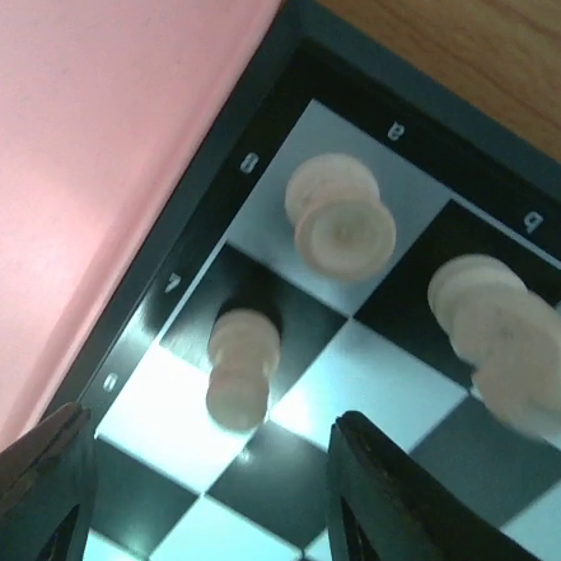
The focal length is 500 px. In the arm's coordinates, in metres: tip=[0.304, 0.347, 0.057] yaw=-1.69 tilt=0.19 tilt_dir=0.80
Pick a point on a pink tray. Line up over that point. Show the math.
Pink tray: pixel (10, 110)
Going straight down, the gripper lands at: (239, 342)
Error right in the image ≈ -0.055 m
Error up in the image ≈ 0.058 m
Image right, in the arm's axes = (cos(yaw), sin(yaw)) = (cos(-1.69), sin(-1.69)) = (-0.119, -0.993)
Image up, in the arm's axes = (-sin(yaw), cos(yaw)) = (0.993, -0.119)
Move = error right × image right + error up × image up = -0.055 × (-0.119, -0.993) + 0.058 × (0.993, -0.119) = (0.064, 0.048) m
New position = tip + move = (0.304, 0.347) + (0.064, 0.048) = (0.368, 0.395) m
Distance to move = √(0.064² + 0.048²) = 0.080 m
Lined up already (within 0.02 m)? 0.080 ≥ 0.02, so no
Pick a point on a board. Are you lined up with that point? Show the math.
Board: pixel (193, 491)
Going straight down, the gripper lands at: (239, 342)
Error right in the image ≈ -0.010 m
Error up in the image ≈ -0.038 m
Image right, in the arm's axes = (cos(yaw), sin(yaw)) = (cos(-1.69), sin(-1.69)) = (-0.119, -0.993)
Image up, in the arm's axes = (-sin(yaw), cos(yaw)) = (0.993, -0.119)
Move = error right × image right + error up × image up = -0.010 × (-0.119, -0.993) + (-0.038) × (0.993, -0.119) = (-0.037, 0.014) m
New position = tip + move = (0.304, 0.347) + (-0.037, 0.014) = (0.267, 0.361) m
Distance to move = √((-0.037)² + 0.014²) = 0.040 m
Lined up (within 0.02 m)? 0.040 ≥ 0.02, so no
